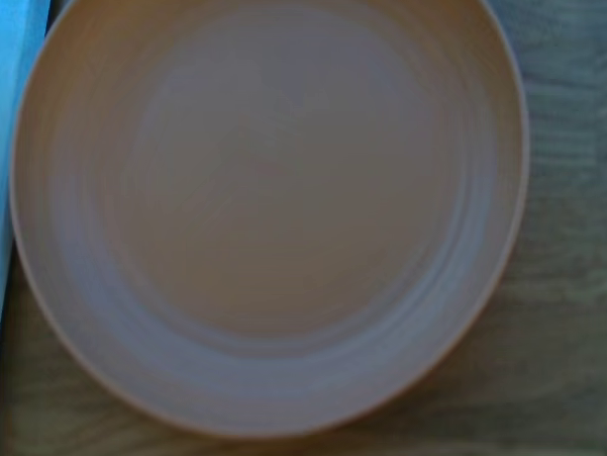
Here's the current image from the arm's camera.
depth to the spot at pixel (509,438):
21.5 cm
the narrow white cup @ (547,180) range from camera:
no narrow white cup in view
